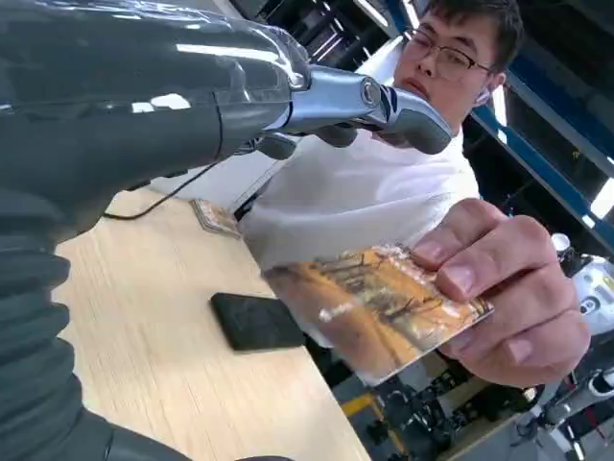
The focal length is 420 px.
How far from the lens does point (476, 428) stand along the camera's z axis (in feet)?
6.638

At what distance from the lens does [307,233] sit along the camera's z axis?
2.271 feet

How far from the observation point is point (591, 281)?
1675 mm

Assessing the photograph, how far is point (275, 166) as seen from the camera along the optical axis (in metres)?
0.698

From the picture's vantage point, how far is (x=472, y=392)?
202.4 cm

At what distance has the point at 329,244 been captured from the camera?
0.678m

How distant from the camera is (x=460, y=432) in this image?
6.815 feet
